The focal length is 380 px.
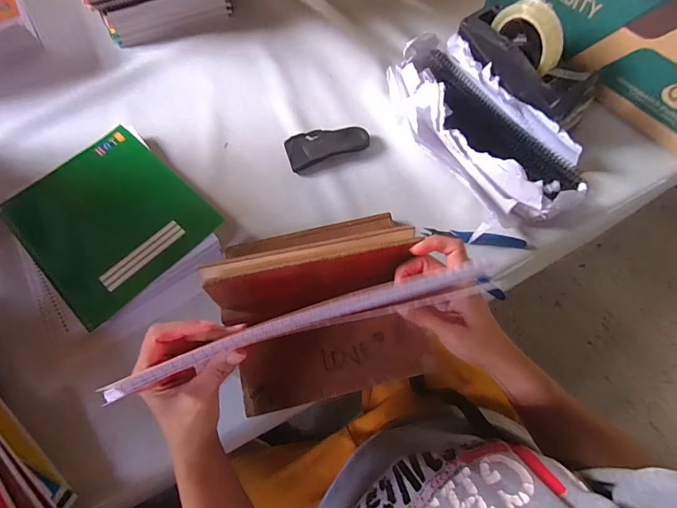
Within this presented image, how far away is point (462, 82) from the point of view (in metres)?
0.58

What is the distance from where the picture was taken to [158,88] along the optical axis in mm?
615

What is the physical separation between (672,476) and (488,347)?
13.8 centimetres

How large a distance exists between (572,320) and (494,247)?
3.193 ft

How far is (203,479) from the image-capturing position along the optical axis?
1.011ft

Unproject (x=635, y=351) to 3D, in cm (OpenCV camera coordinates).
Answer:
(93.1, 30.4, 119.3)

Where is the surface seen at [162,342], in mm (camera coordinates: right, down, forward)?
(-134, 67, 289)

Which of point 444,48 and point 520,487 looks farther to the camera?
point 444,48

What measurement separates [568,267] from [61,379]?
4.533 feet

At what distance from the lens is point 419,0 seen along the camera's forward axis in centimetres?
67.7

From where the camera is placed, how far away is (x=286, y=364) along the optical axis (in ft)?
1.33

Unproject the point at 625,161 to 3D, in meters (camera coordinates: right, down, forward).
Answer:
(0.401, -0.129, 0.534)

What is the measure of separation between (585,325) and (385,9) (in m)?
1.12

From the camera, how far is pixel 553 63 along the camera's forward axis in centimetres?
50.3

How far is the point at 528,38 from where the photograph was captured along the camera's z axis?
0.50 meters

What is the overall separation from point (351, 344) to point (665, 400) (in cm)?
124.0

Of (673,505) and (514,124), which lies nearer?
(673,505)

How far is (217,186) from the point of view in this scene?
530mm

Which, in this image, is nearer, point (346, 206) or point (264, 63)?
point (346, 206)

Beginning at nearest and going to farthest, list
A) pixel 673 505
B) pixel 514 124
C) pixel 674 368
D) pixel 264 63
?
pixel 673 505
pixel 514 124
pixel 264 63
pixel 674 368

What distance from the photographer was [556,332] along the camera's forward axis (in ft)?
4.06

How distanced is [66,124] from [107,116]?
0.06 meters

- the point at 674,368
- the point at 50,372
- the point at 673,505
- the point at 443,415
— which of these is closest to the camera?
the point at 673,505
